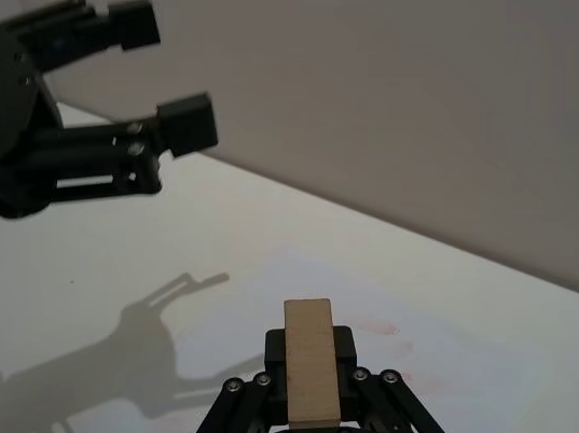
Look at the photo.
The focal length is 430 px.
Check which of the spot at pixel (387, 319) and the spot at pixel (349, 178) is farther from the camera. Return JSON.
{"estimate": "spot at pixel (349, 178)"}
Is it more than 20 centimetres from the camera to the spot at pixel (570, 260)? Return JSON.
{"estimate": true}
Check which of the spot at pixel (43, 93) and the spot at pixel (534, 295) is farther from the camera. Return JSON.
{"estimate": "spot at pixel (534, 295)"}
